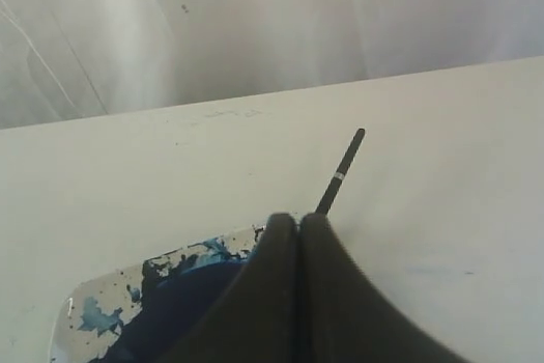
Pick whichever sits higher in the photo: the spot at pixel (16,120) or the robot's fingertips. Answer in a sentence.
In the photo, the spot at pixel (16,120) appears higher than the robot's fingertips.

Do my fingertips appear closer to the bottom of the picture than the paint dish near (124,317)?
No.

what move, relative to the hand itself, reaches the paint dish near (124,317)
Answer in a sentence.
It's 5.4 inches to the left, 9.3 inches down and 9.8 inches forward.

